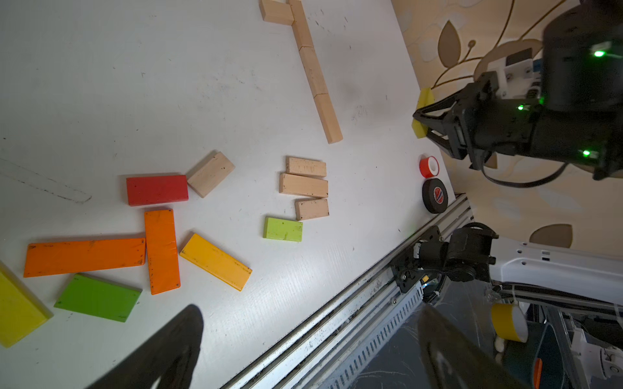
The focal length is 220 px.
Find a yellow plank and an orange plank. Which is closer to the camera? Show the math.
Yellow plank: pixel (200, 252), depth: about 27.0 cm
Orange plank: pixel (89, 255), depth: about 22.0 cm
Compare the depths: 22.0 < 27.0
Closer to the camera: orange plank
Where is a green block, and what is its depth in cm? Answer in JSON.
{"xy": [91, 296], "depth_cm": 21.7}
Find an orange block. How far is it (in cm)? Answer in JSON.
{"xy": [163, 264], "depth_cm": 25.0}
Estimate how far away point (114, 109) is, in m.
0.260
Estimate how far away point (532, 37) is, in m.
0.488
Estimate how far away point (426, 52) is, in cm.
65.5
